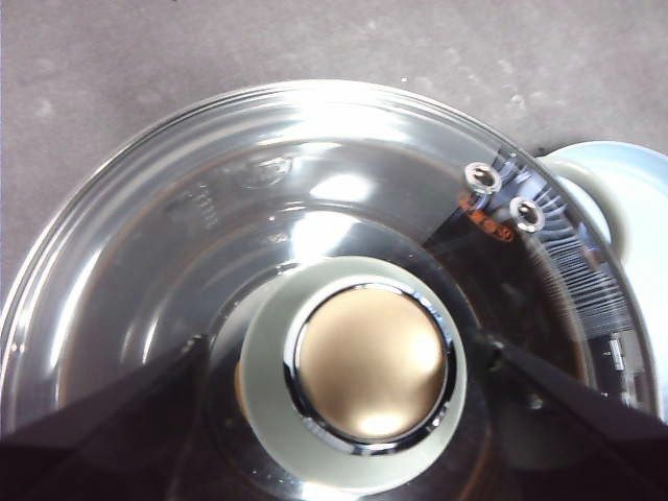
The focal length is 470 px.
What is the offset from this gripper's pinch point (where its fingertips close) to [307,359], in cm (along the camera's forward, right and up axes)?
(-1.2, -0.9, -0.1)

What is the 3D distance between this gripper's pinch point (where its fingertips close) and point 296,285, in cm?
2.2

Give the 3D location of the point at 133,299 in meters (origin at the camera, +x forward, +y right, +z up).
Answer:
(0.196, -0.086, -0.020)

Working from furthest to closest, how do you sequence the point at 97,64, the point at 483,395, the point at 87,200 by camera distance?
the point at 97,64 > the point at 87,200 > the point at 483,395

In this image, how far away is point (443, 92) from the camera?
384 mm

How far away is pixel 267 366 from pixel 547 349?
0.124 m

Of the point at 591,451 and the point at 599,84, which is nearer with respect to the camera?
the point at 591,451

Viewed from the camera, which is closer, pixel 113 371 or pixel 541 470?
pixel 541 470

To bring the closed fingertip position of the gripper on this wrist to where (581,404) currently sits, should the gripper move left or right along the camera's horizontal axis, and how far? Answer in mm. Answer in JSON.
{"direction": "right", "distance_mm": 45}

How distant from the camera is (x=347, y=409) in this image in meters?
0.118

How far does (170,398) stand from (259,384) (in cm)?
3.1

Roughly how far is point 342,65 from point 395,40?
0.053m

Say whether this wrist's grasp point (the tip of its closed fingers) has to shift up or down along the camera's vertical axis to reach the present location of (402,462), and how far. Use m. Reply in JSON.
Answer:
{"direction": "down", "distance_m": 0.031}

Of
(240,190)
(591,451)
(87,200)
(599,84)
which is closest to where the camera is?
(591,451)

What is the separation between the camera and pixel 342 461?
12.9cm

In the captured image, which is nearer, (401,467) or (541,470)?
(541,470)

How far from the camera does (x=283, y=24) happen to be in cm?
38.6

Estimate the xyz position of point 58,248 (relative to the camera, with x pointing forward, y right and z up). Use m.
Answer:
(0.179, -0.106, 0.001)

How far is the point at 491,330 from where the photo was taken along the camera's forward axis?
20.8 cm

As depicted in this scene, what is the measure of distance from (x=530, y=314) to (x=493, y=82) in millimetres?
258

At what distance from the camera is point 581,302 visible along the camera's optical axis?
19.4 cm

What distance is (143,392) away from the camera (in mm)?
96

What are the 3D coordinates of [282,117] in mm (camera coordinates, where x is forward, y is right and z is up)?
(206, -26, 58)

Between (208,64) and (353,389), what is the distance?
12.70 inches

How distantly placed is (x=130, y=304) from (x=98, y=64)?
0.812 feet

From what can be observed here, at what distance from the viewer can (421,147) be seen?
0.207 m

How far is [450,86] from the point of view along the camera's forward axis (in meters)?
0.387
